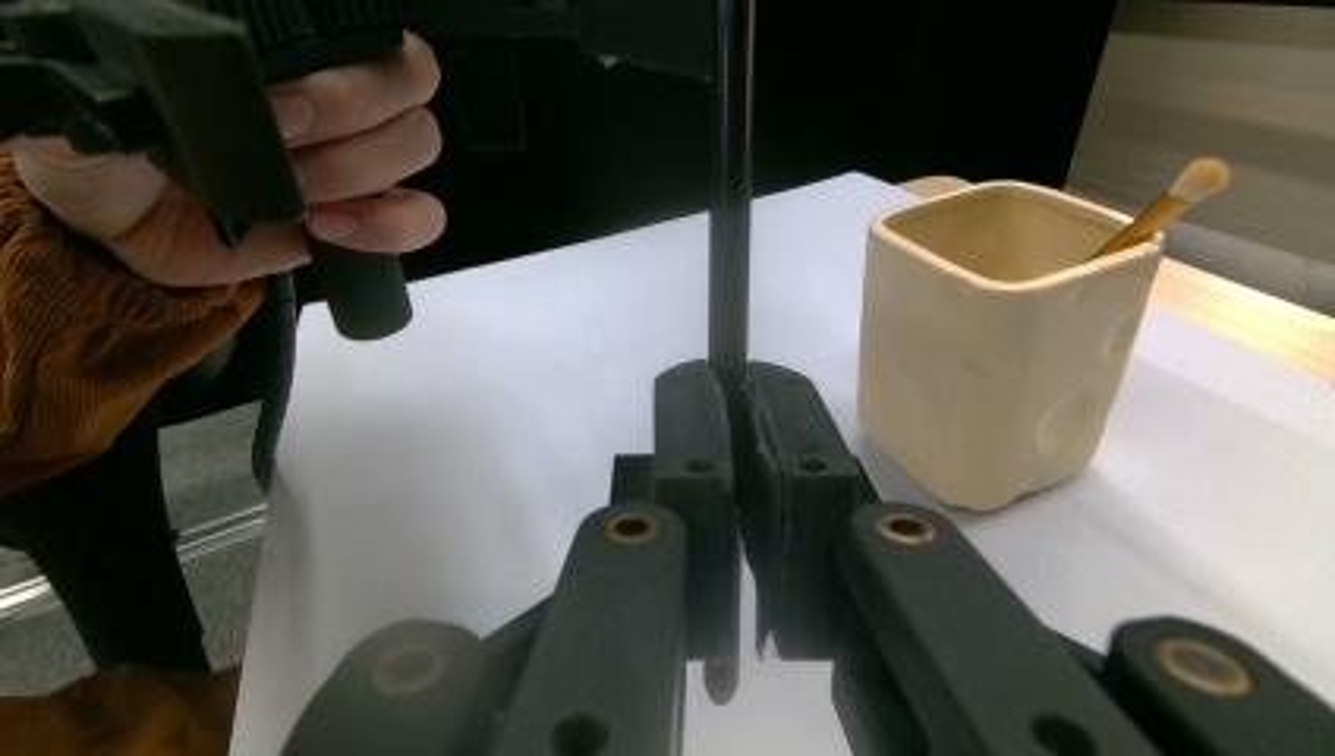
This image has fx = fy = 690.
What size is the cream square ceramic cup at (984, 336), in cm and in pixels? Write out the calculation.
Real span ~ 13.5 cm
Edge pixels: (932, 495), (1034, 187)
Span in pixels = sqrt((1034 - 932)**2 + (495 - 187)**2) = 324 px
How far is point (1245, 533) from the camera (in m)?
0.260
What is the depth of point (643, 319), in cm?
45.2
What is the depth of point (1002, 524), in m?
0.279
